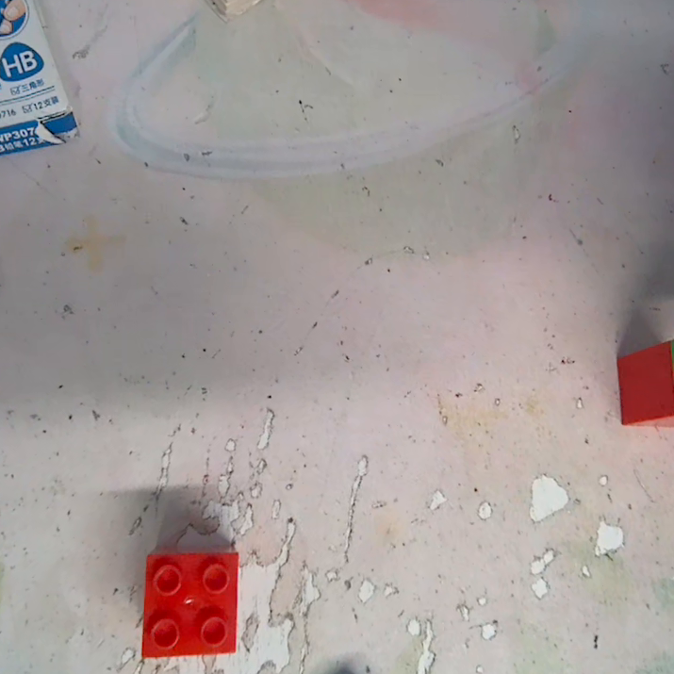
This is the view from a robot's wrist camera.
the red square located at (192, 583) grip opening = 3.1 cm
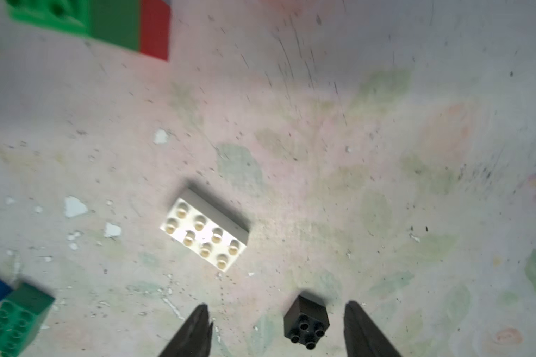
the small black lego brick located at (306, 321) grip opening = 3.8 cm
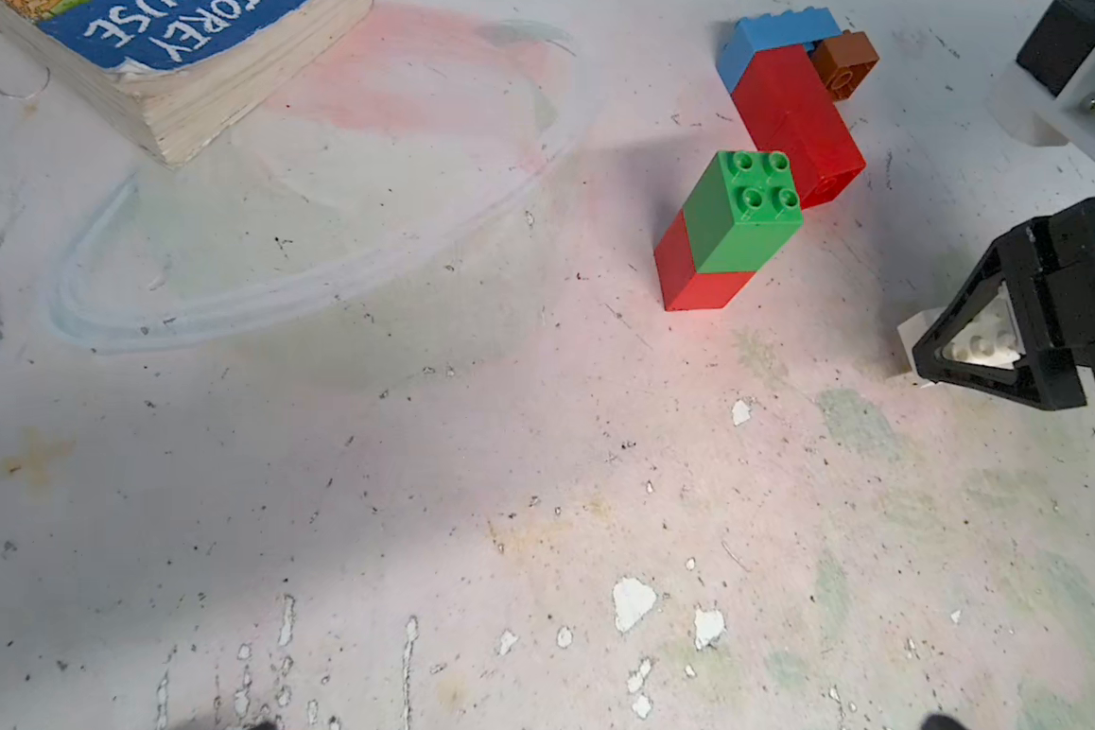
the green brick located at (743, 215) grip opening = 4.8 cm
